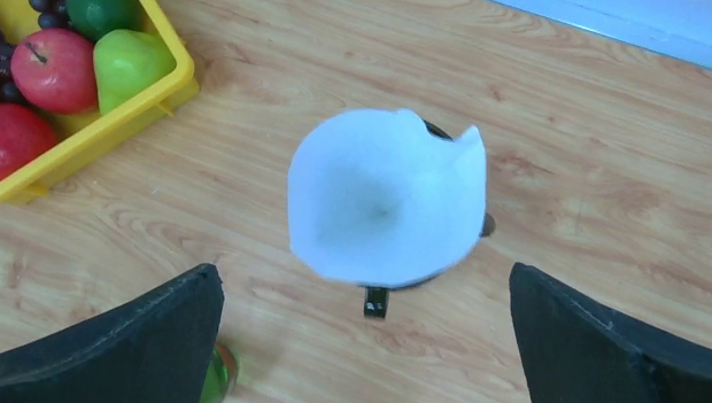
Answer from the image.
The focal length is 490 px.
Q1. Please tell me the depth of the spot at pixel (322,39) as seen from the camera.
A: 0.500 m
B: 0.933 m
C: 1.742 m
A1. A

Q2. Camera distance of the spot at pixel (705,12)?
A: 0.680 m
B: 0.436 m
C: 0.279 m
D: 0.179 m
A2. B

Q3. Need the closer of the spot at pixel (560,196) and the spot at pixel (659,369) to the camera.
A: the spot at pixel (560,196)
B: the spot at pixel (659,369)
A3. B

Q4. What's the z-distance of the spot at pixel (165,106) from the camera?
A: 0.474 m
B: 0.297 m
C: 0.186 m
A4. A

